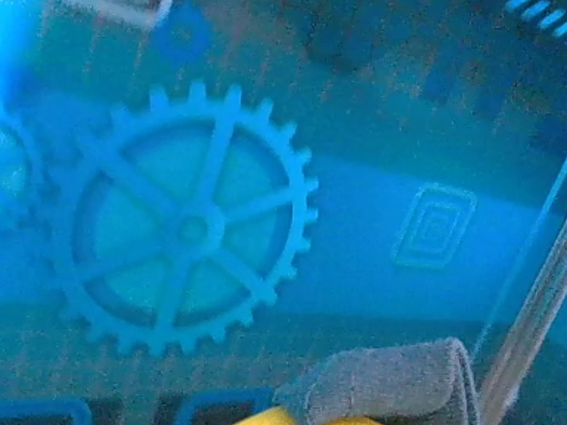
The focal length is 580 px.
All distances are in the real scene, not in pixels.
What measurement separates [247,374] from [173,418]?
97mm

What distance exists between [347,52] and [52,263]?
34.1 cm

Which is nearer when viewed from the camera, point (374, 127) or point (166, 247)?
point (166, 247)

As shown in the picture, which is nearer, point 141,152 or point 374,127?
point 141,152

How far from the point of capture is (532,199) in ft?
2.638

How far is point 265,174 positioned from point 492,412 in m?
0.633

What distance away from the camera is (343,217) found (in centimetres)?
65.3

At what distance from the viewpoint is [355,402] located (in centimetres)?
8.7

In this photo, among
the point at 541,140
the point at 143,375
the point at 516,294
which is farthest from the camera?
the point at 516,294

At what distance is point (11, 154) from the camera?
1.503 feet

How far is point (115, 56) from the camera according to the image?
0.468 meters

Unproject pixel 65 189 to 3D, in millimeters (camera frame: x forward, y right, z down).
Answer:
(490, -184, -19)

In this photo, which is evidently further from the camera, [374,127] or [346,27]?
[374,127]

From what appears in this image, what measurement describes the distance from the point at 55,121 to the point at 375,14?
31.7cm

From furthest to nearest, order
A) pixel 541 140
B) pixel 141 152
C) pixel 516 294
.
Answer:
pixel 516 294
pixel 541 140
pixel 141 152

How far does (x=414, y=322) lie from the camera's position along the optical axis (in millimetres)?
789

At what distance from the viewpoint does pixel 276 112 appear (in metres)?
0.559

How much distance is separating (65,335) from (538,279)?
2.289 ft

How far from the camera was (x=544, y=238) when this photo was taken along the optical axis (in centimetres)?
85.4

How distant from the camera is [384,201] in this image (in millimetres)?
674

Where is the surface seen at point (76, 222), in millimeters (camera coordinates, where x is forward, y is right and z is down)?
(506, -181, 9)

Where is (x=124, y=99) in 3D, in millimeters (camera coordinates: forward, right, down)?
(485, -132, -94)

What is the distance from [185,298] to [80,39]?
0.889 feet
